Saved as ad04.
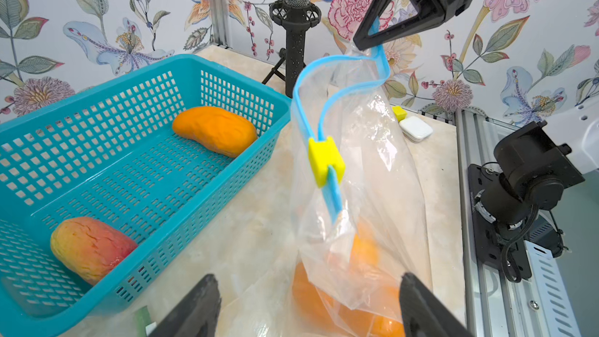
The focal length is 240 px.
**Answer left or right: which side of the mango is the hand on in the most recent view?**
Right.

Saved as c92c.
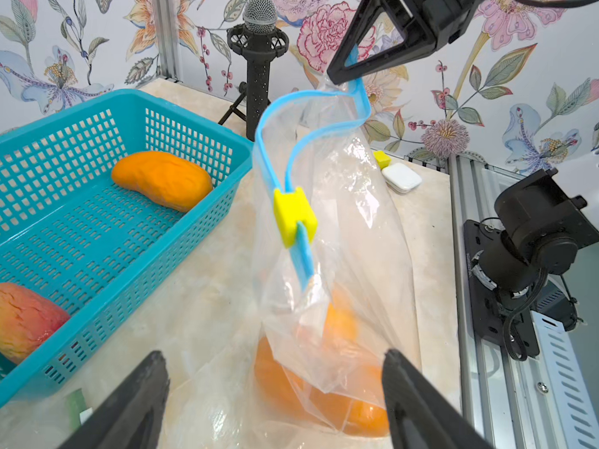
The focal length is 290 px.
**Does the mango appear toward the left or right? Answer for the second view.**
Left.

